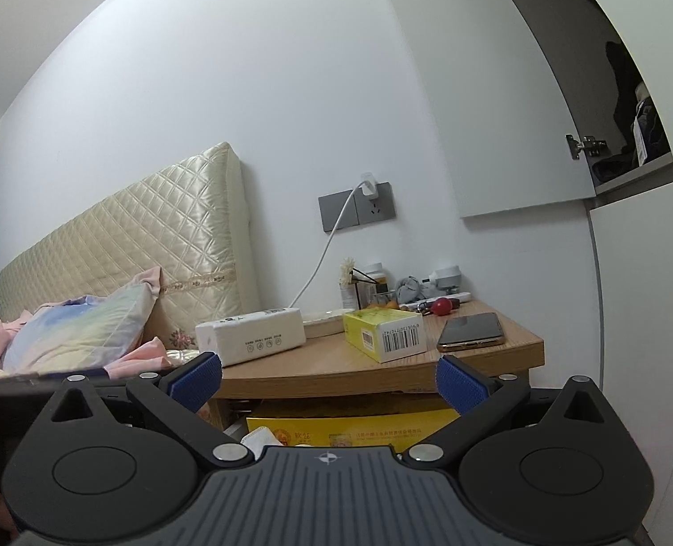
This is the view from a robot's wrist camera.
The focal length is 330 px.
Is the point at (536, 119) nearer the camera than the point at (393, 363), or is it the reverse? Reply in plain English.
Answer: The point at (393, 363), I think.
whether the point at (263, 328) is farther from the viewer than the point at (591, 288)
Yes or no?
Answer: No
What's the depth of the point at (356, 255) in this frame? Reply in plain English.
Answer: Somewhere near 0.755 m.
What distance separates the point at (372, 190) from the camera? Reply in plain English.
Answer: Roughly 0.692 m.
